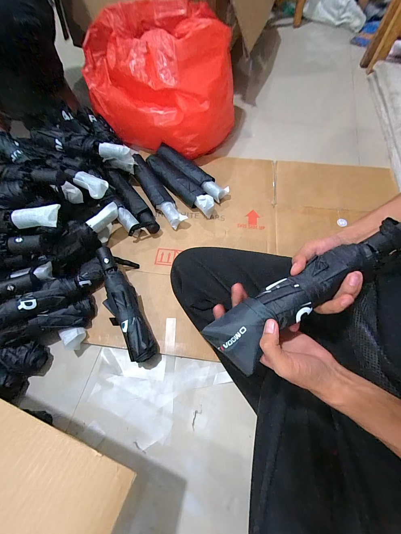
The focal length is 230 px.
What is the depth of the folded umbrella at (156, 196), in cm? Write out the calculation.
Opposite edges: (132, 154), (183, 222)
True span ≈ 25.5 cm
Span in pixels = √((183 - 132)² + (222 - 154)²) = 85 px
Distance from the camera = focal length × true span / span in pixels = 230 × 25.5 / 85 = 69.0 cm
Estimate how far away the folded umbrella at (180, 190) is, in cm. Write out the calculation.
Opposite edges: (147, 157), (213, 213)
True span ≈ 26.5 cm
Span in pixels = √((213 - 147)² + (213 - 157)²) = 87 px
Distance from the camera = focal length × true span / span in pixels = 230 × 26.5 / 87 = 70.1 cm
